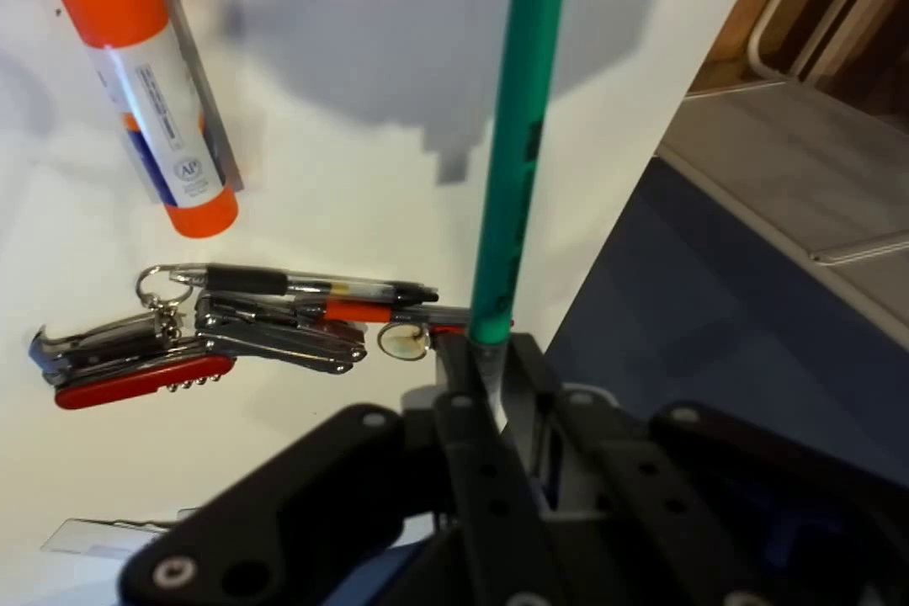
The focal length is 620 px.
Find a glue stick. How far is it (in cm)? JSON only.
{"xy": [124, 28], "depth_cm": 17.4}
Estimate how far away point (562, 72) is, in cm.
25.4
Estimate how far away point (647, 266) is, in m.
1.034
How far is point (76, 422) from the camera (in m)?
0.353
